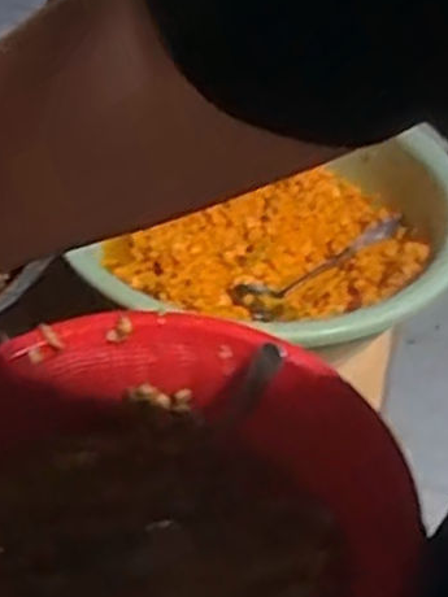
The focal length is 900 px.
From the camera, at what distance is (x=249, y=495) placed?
1.969 feet

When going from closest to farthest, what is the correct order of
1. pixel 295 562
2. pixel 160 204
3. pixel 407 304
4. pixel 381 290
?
1. pixel 160 204
2. pixel 295 562
3. pixel 407 304
4. pixel 381 290

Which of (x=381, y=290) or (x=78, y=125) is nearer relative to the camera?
(x=78, y=125)

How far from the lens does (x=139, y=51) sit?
270 mm

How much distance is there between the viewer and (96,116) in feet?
0.929

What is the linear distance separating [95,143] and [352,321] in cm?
41.9

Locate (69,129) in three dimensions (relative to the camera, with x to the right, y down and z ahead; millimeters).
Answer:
(-49, -53, 288)

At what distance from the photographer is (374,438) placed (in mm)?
587

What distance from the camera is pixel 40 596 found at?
1.816ft

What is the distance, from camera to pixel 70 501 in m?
0.623

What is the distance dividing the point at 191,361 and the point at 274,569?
170 mm

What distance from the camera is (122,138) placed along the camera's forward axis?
0.292m

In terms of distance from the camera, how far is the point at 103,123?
11.21 inches

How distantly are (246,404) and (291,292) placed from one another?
0.699ft

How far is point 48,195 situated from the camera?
0.313m

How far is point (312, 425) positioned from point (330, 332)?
0.095m

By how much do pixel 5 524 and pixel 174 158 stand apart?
0.377m

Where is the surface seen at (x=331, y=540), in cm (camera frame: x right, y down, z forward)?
(6.8, 15.4, 56.5)

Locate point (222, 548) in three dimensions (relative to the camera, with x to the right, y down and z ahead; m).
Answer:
(-0.001, 0.163, 0.576)

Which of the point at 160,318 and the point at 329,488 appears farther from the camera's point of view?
the point at 160,318

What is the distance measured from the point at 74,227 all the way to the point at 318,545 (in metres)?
0.316

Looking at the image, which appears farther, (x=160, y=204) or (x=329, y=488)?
(x=329, y=488)

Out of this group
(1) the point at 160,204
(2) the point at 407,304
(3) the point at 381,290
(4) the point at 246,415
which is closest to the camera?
(1) the point at 160,204
